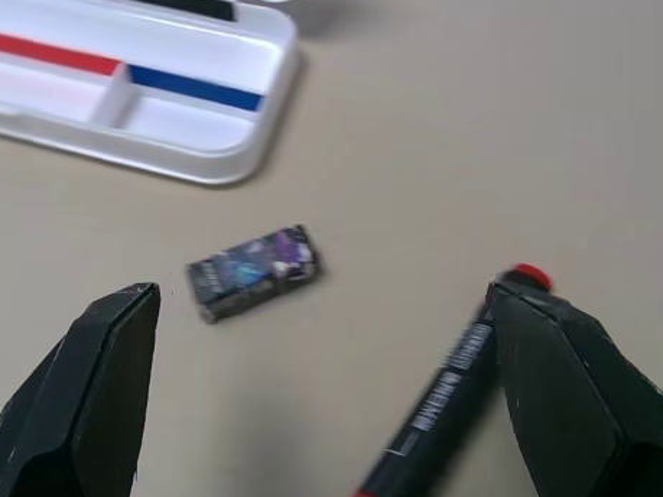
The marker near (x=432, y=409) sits 16.1cm from the camera.
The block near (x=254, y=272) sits 18.2cm from the camera.
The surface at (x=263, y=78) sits 24.5cm from the camera.
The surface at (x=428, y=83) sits 25.3cm from the camera.
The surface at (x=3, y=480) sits 6.2cm from the camera.
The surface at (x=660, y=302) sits 20.5cm from the camera.
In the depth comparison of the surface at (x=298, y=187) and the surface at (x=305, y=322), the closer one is the surface at (x=305, y=322).
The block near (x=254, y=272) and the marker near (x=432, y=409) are 6.8cm apart.
